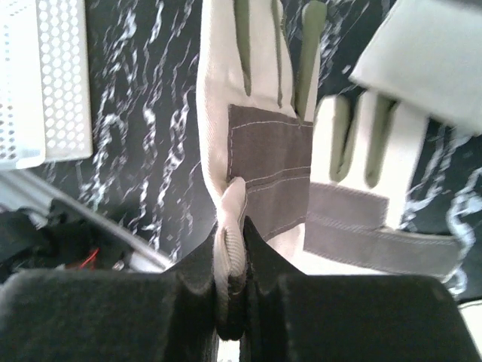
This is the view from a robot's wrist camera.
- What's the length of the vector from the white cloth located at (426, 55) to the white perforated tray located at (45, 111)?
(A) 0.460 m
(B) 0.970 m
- (A)
